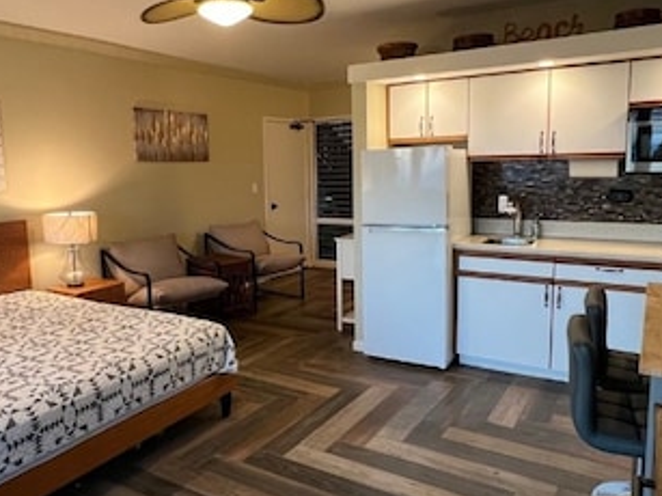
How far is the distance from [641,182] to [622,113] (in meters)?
0.57

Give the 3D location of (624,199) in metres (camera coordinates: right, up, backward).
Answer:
(1.92, 0.33, -4.08)

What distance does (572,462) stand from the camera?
2959mm

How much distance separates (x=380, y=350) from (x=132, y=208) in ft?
8.33

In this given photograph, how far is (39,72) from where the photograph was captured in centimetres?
420

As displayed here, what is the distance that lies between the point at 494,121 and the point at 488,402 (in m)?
1.82

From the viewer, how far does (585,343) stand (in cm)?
201

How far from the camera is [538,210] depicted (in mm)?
4345

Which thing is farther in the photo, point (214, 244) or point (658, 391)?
point (214, 244)

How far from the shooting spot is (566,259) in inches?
148

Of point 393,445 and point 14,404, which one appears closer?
point 14,404

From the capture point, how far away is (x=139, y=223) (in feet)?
17.1

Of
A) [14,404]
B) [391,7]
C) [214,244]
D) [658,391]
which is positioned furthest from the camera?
[214,244]

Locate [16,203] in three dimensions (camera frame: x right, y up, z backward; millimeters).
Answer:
(-2338, 329, -4115)

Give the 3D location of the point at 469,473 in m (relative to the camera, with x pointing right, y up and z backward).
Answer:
(0.63, -1.06, -2.86)

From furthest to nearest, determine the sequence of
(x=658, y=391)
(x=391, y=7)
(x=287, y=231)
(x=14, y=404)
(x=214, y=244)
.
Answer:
(x=287, y=231) > (x=214, y=244) > (x=391, y=7) > (x=14, y=404) > (x=658, y=391)

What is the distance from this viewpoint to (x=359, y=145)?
4329mm

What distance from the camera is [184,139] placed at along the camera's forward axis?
5612mm

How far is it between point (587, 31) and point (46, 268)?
420 cm

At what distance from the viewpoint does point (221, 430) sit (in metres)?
3.25

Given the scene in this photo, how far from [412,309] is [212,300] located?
2.25 metres

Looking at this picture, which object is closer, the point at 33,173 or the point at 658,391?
the point at 658,391

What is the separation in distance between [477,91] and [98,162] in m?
3.04
